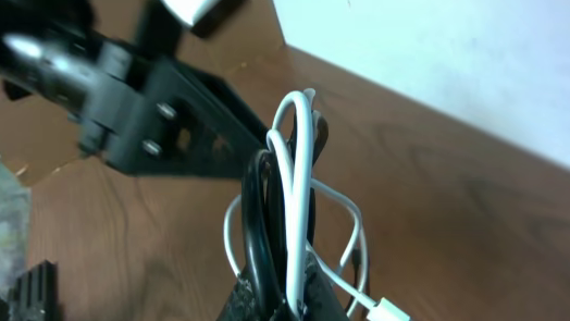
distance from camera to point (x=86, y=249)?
65.3 centimeters
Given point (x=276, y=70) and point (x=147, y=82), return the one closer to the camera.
Point (x=147, y=82)
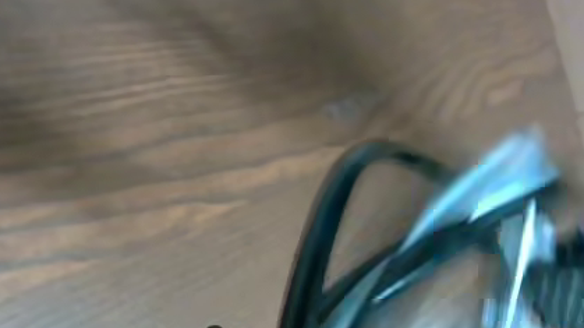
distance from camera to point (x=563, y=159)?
67.6 centimeters
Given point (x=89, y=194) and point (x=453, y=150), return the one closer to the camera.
Point (x=89, y=194)
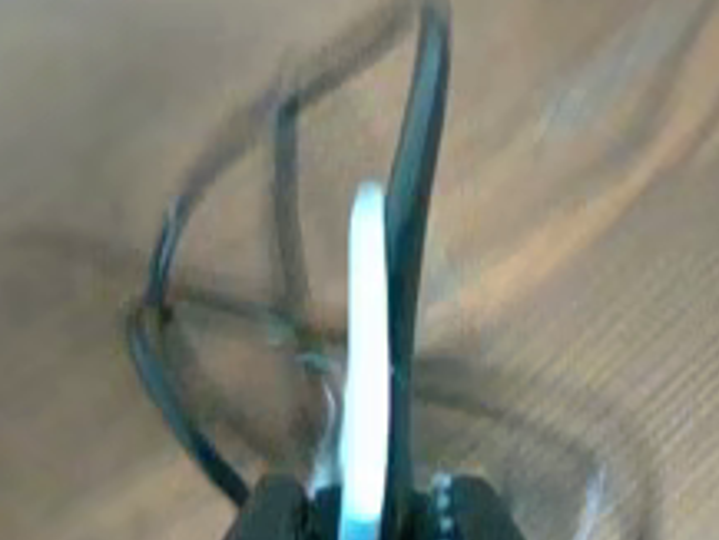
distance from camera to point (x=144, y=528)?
29.6 centimeters
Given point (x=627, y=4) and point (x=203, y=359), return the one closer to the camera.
Point (x=203, y=359)
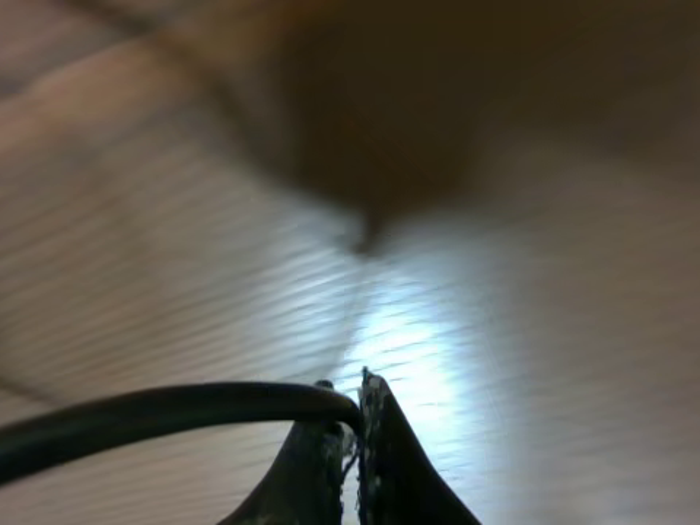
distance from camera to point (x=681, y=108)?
10.5 centimeters
